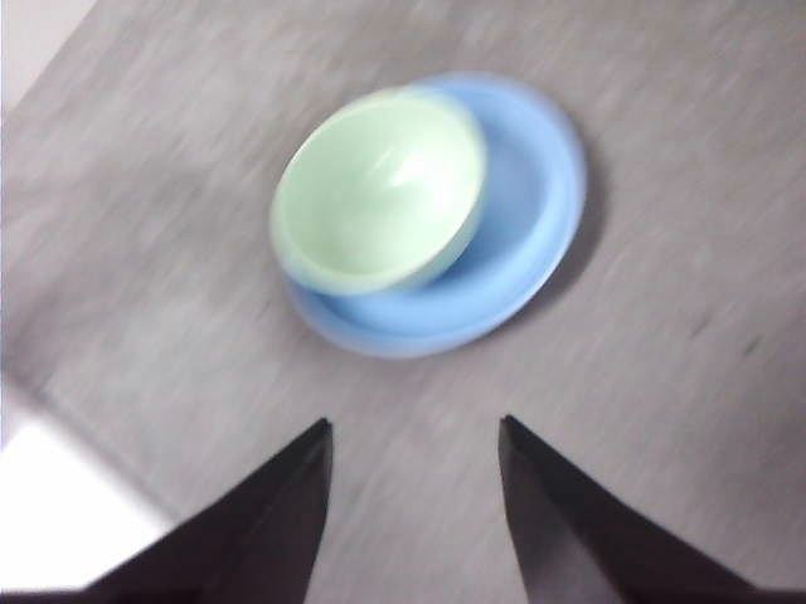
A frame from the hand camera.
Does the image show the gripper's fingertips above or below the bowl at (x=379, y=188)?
below
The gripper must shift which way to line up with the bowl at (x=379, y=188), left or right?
left
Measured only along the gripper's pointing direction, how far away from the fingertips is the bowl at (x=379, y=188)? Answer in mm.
about 299 mm
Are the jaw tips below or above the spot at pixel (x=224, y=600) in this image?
above
